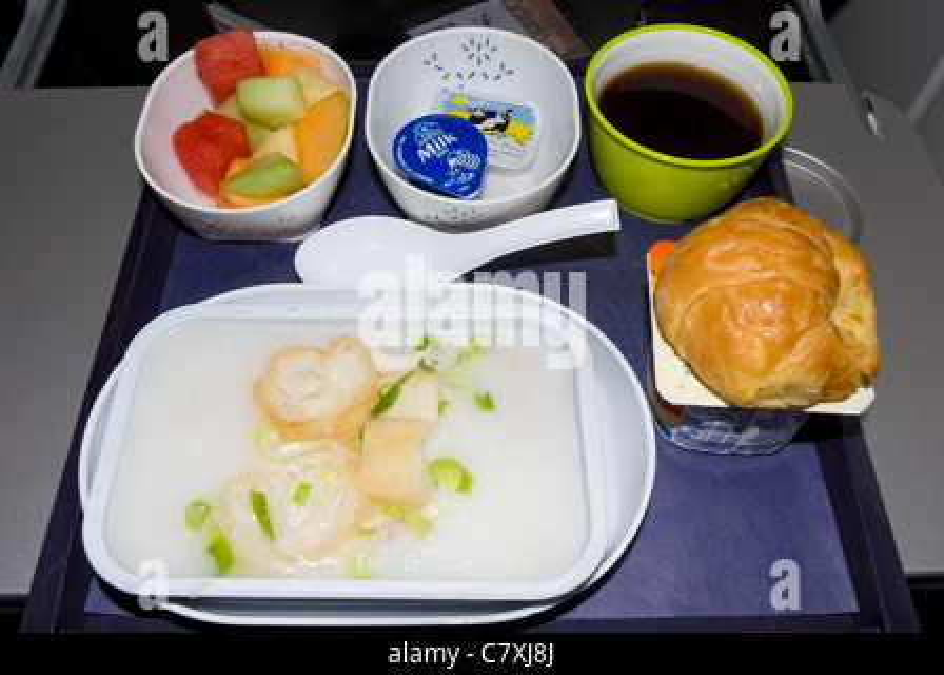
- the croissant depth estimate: 12.3 in.
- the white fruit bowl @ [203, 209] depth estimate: 14.3 in.
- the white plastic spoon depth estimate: 15.1 in.
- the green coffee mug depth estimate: 14.4 in.
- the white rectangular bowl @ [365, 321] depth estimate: 13.8 in.
